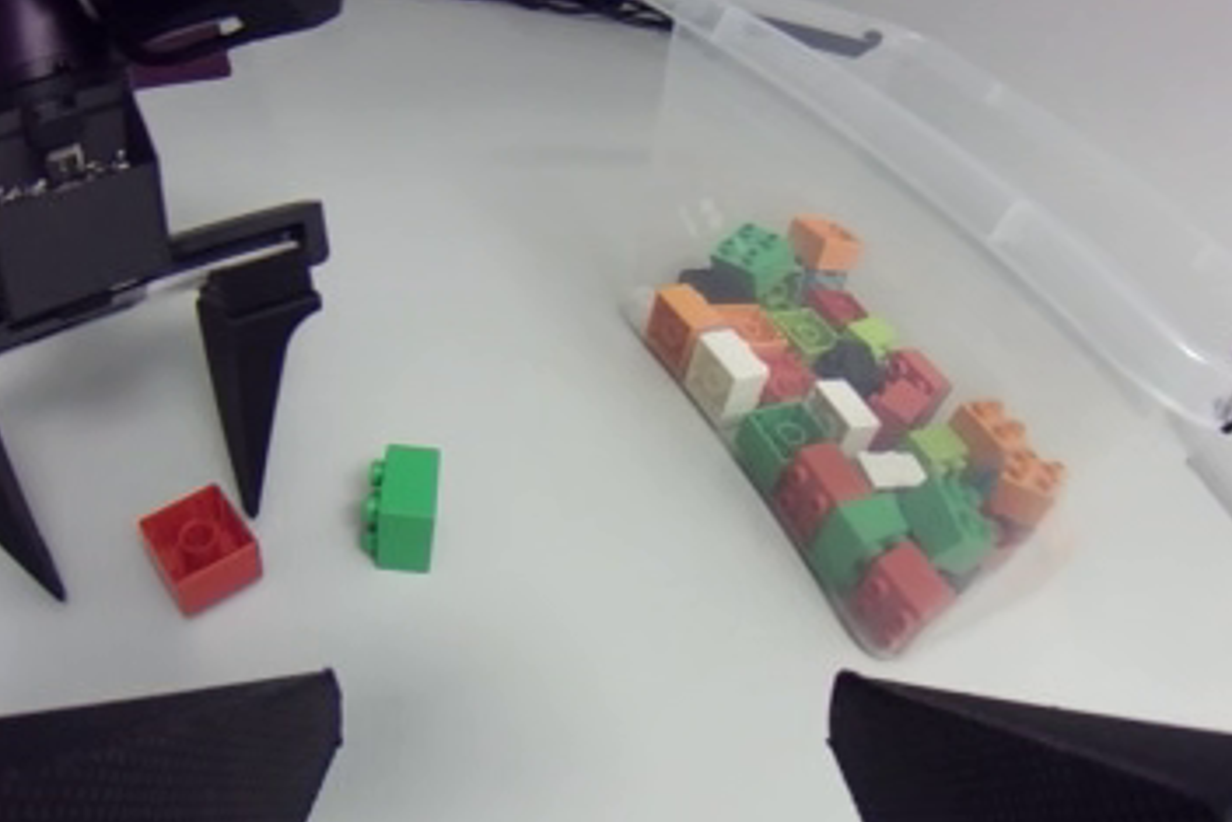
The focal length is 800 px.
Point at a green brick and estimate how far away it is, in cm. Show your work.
Position in the image: (411, 501)
Opposite edges: (394, 568), (404, 446)
Span in pixels = sqrt((404 - 394)^2 + (568 - 446)^2) = 122 px
Actual span ≈ 4.2 cm
Distance = focal length * actual span / span in pixels = 800 * 4.2 / 122 = 27.5 cm
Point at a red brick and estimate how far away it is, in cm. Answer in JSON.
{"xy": [201, 554], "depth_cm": 23.7}
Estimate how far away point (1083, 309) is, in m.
0.165
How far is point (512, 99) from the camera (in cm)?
60.3
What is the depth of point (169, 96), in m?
0.506
